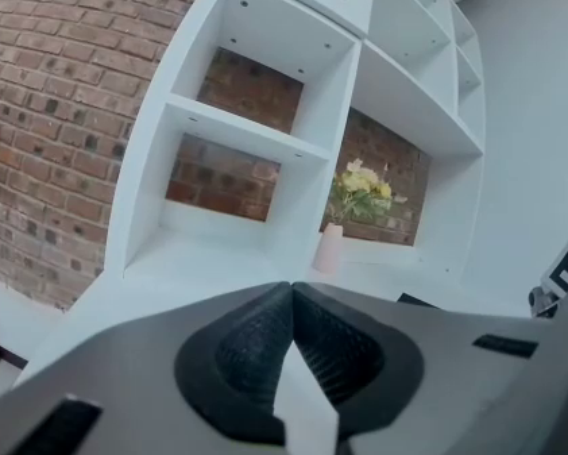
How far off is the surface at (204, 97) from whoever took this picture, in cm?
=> 46 cm.
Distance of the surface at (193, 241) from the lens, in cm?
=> 44 cm.
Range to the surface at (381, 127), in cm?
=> 71 cm.
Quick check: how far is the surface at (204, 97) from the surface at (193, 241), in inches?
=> 15 in.
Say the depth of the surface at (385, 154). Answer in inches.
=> 30 in.
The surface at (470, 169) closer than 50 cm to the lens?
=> No.
